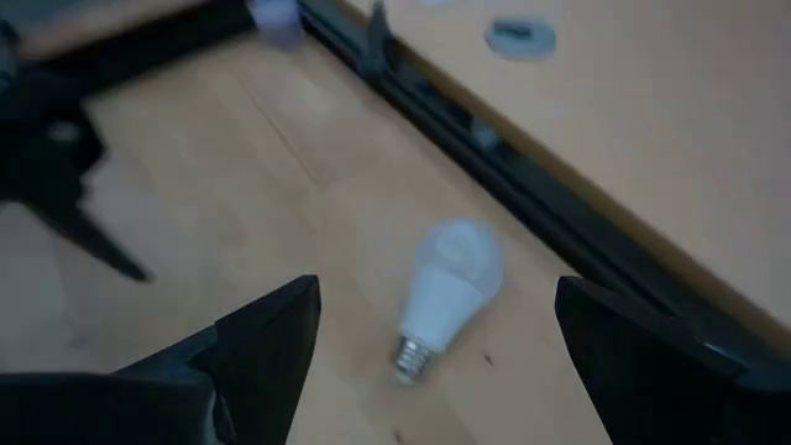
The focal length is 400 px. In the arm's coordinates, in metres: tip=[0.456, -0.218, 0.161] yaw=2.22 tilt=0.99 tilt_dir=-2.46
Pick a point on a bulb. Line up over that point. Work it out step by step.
Bulb: at (448, 291)
Where the gripper would land: (428, 414)
Gap right in the picture ≈ 0.015 m
Gap up in the picture ≈ 0.064 m
Picture right, in the arm's axes = (cos(yaw), sin(yaw)) = (cos(2.22), sin(2.22)) = (-0.605, 0.797)
Picture up, in the arm's axes = (-sin(yaw), cos(yaw)) = (-0.797, -0.605)
Move = gap right × picture right + gap up × picture up = 0.015 × (-0.605, 0.797) + 0.064 × (-0.797, -0.605) = (-0.060, -0.027) m
Goal = tip + move = (0.456, -0.218) + (-0.060, -0.027) = (0.396, -0.245) m
Length of the move = √((-0.060)² + (-0.027)²) = 0.066 m
Already lined up (within 0.02 m)? 0.066 ≥ 0.02, so no
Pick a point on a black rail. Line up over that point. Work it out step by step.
Black rail: at (543, 203)
Where the gripper would land: (428, 414)
Gap right in the picture ≈ 0.091 m
Gap up in the picture ≈ 0.139 m
Picture right, in the arm's axes = (cos(yaw), sin(yaw)) = (cos(2.22), sin(2.22)) = (-0.605, 0.797)
Picture up, in the arm's axes = (-sin(yaw), cos(yaw)) = (-0.797, -0.605)
Move = gap right × picture right + gap up × picture up = 0.091 × (-0.605, 0.797) + 0.139 × (-0.797, -0.605) = (-0.166, -0.012) m
Goal = tip + move = (0.456, -0.218) + (-0.166, -0.012) = (0.290, -0.230) m
Length of the move = √((-0.166)² + (-0.012)²) = 0.166 m
Already lined up (within 0.02 m)? 0.166 ≥ 0.02, so no
